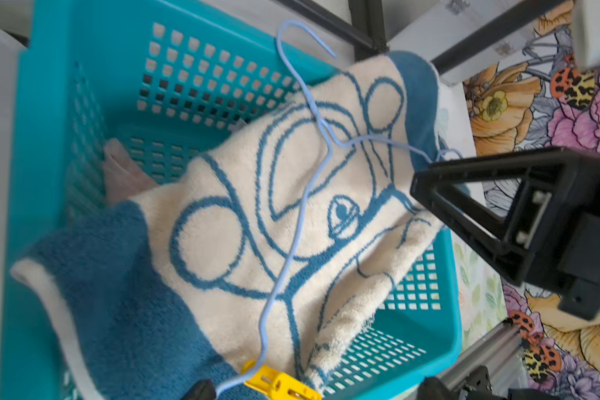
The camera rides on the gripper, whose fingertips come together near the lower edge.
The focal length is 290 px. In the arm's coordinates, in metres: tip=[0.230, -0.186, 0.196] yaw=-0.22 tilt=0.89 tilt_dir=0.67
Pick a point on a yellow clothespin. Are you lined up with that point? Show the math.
Yellow clothespin: pixel (273, 383)
Going straight down, the gripper lands at: (224, 352)
Gap right in the picture ≈ 0.020 m
Gap up in the picture ≈ -0.014 m
Picture right, in the arm's axes = (cos(yaw), sin(yaw)) = (cos(-0.22), sin(-0.22)) = (0.976, -0.218)
Picture up, in the arm's axes = (-sin(yaw), cos(yaw)) = (0.218, 0.976)
Move = gap right × picture right + gap up × picture up = 0.020 × (0.976, -0.218) + (-0.014) × (0.218, 0.976) = (0.016, -0.018) m
New position = tip + move = (0.230, -0.186) + (0.016, -0.018) = (0.246, -0.204) m
Distance to move = √(0.016² + (-0.018)²) = 0.024 m
Lined up (within 0.02 m)? 0.024 ≥ 0.02, so no
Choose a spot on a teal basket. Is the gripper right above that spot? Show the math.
Teal basket: pixel (145, 69)
Going straight down, the gripper lands at: (224, 352)
Gap right in the picture ≈ -0.048 m
Gap up in the picture ≈ 0.174 m
Picture right, in the arm's axes = (cos(yaw), sin(yaw)) = (cos(-0.22), sin(-0.22)) = (0.976, -0.218)
Picture up, in the arm's axes = (-sin(yaw), cos(yaw)) = (0.218, 0.976)
Move = gap right × picture right + gap up × picture up = -0.048 × (0.976, -0.218) + 0.174 × (0.218, 0.976) = (-0.009, 0.180) m
New position = tip + move = (0.230, -0.186) + (-0.009, 0.180) = (0.221, -0.006) m
Distance to move = √((-0.009)² + 0.180²) = 0.180 m
Lined up (within 0.02 m)? 0.180 ≥ 0.02, so no
